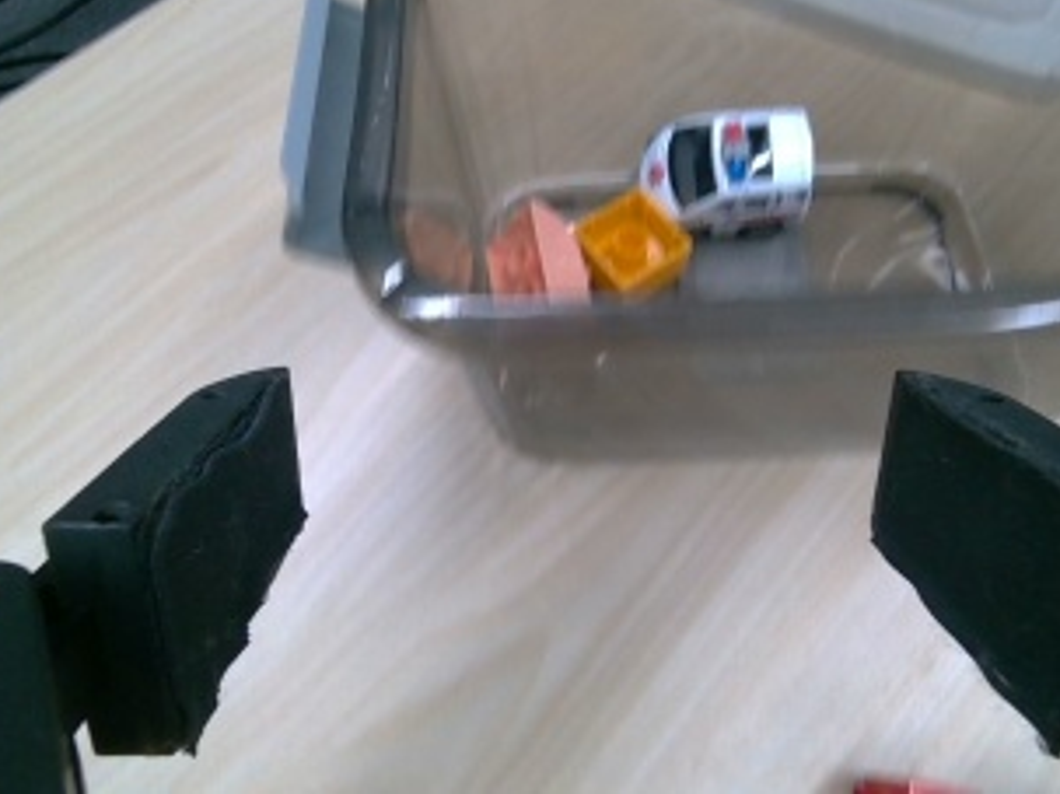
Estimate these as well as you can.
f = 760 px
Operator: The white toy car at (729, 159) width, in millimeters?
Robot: 61 mm
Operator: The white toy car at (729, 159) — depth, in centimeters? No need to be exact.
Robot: 27 cm
